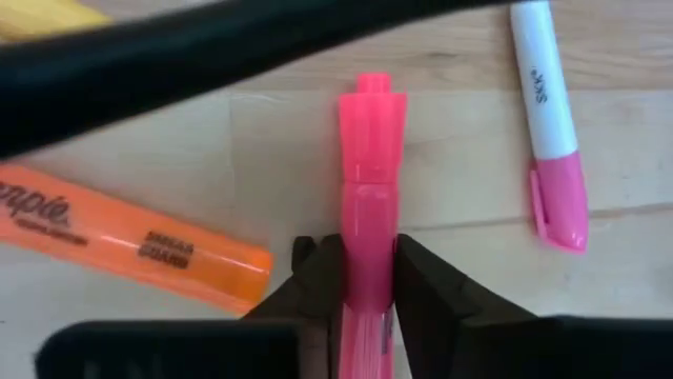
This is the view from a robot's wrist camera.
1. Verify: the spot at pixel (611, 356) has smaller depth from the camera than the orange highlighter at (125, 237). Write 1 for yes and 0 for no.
1
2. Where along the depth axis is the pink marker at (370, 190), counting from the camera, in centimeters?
The camera sees the pink marker at (370, 190) at a depth of 9.0 centimeters.
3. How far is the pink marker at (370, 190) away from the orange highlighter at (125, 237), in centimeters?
Measured in 3D, the distance from the pink marker at (370, 190) to the orange highlighter at (125, 237) is 6.2 centimeters.
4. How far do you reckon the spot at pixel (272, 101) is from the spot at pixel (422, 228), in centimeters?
The distance from the spot at pixel (272, 101) to the spot at pixel (422, 228) is 5.9 centimeters.
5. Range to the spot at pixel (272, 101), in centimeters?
The spot at pixel (272, 101) has a depth from the camera of 9.0 centimeters.
